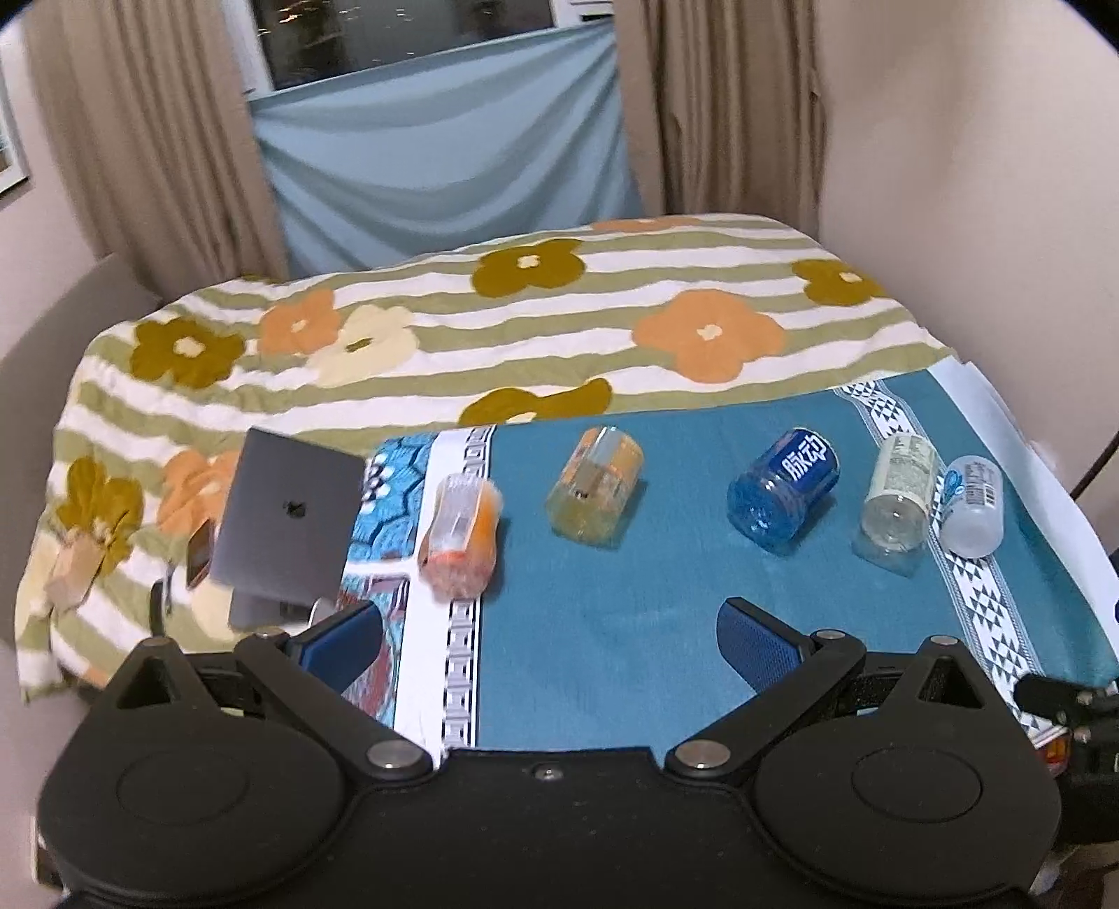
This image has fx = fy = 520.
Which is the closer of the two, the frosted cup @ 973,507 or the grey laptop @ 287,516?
The frosted cup
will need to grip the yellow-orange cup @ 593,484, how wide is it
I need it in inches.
About 2.2 inches
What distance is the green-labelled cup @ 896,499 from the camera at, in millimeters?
About 337 millimeters
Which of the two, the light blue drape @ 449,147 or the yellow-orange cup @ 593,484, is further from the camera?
The light blue drape
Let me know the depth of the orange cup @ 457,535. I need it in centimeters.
About 37.8 centimeters
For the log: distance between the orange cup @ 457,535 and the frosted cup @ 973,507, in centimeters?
About 41.5 centimeters
